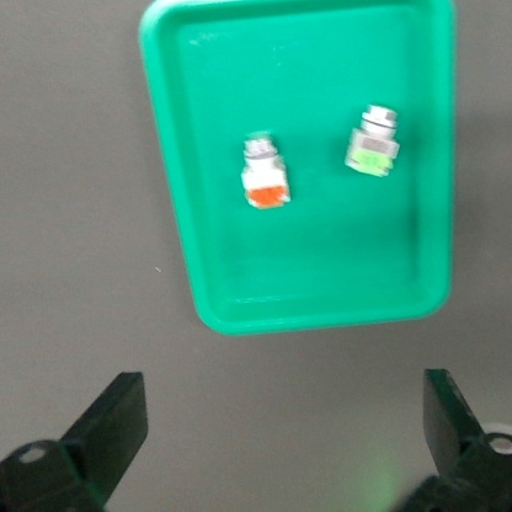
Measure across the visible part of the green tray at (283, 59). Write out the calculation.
Actual span ≈ 26.4 cm
Edges: (166, 168), (453, 141)
Span in pixels = sqrt((453 - 166)^2 + (168 - 141)^2) = 288 px
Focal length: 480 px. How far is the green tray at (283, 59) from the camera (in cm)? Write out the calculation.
Depth = focal length * actual span / span in pixels = 480 * 26.4 / 288 = 44.0 cm
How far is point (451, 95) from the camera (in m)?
0.422
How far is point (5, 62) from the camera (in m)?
0.423
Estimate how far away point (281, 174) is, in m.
0.442
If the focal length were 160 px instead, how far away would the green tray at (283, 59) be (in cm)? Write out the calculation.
Depth = focal length * actual span / span in pixels = 160 * 26.4 / 288 = 14.7 cm
